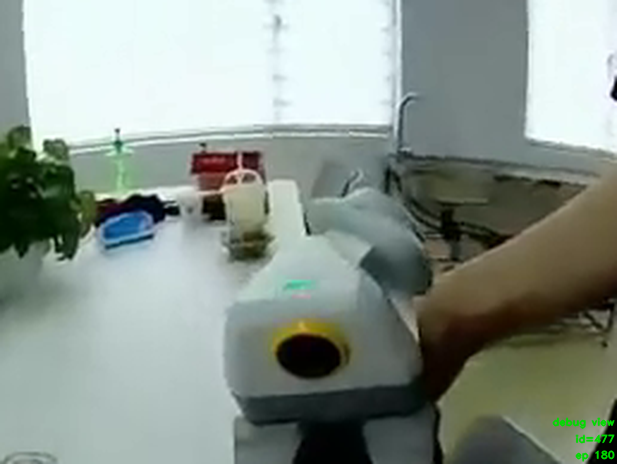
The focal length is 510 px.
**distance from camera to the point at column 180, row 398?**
About 2 ft from the camera.

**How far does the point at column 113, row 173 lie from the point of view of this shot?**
Close to 8 ft.

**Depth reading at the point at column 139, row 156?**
That's 8 ft.

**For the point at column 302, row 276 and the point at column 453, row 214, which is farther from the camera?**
The point at column 453, row 214 is deeper.

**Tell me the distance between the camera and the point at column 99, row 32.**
Depth: 7 ft.

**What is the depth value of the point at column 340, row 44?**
8 ft, roughly.

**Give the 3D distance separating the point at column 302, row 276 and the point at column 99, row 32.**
approx 8 ft

